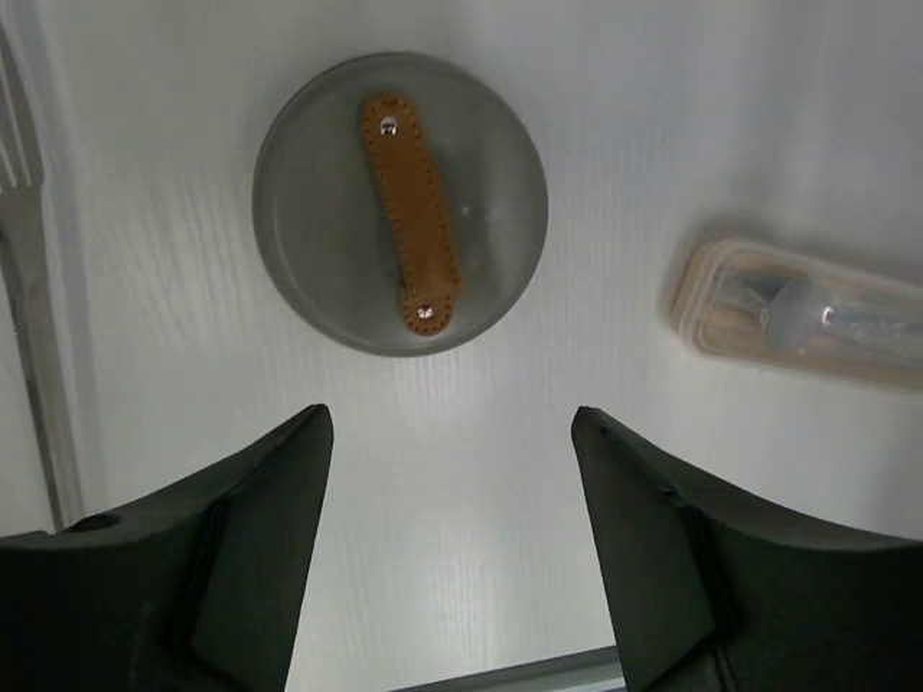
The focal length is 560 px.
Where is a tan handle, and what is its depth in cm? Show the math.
Position in the image: (392, 129)
Edge pixels: (387, 94), (440, 331)
Span in the image = √((440 - 387)² + (331 - 94)²) = 243 px
Actual span ≈ 8.1 cm
Depth = focal length · actual span / span in the image = 560 · 8.1 / 243 = 18.7 cm
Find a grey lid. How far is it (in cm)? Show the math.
Position in the image: (325, 238)
Edge pixels: (400, 54), (400, 355)
Span in the image = 355 - 54 = 301 px
Actual span ≈ 10.4 cm
Depth = focal length · actual span / span in the image = 560 · 10.4 / 301 = 19.3 cm
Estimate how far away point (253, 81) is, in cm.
19.1
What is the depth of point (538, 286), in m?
0.24
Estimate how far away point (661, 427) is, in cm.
27.5
